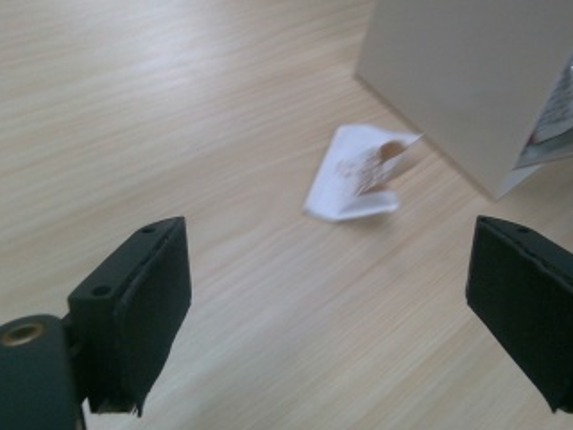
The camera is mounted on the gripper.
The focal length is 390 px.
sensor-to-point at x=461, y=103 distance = 21.1 centimetres
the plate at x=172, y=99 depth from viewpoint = not found
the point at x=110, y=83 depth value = 23.1 centimetres
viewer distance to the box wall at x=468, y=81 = 20.2 centimetres
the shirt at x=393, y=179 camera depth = not visible
